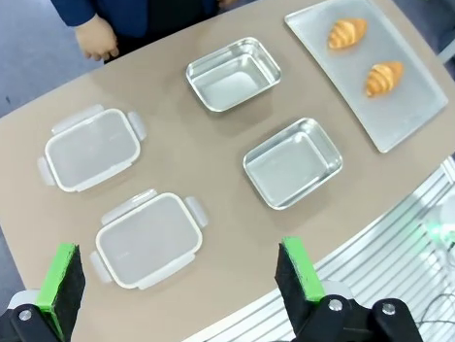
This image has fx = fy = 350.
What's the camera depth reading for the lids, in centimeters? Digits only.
66.2
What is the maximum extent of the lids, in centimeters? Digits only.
23.8
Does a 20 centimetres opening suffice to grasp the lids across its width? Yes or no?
yes
